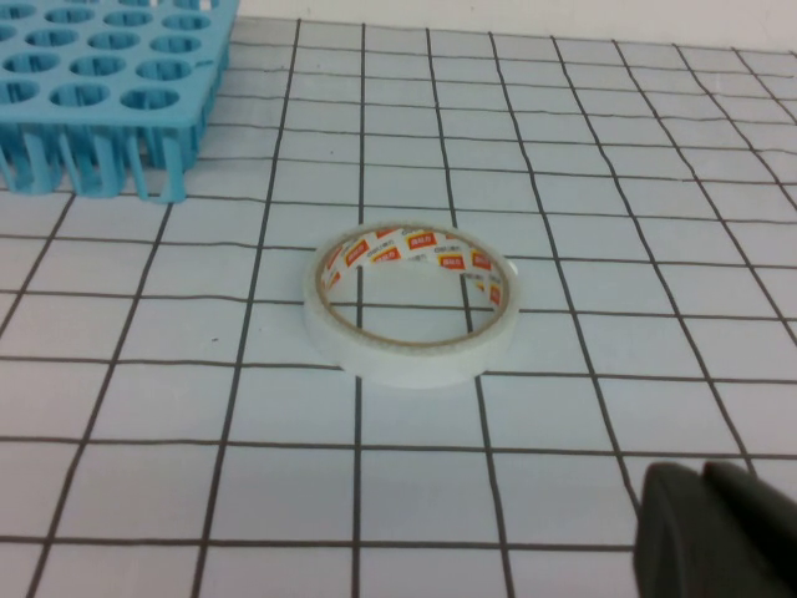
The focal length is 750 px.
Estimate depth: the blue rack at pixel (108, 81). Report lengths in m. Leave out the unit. 0.362
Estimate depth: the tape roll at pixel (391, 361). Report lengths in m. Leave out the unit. 0.288
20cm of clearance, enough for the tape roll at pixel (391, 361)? Yes.
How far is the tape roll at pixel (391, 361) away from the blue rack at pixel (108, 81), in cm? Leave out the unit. 20.0
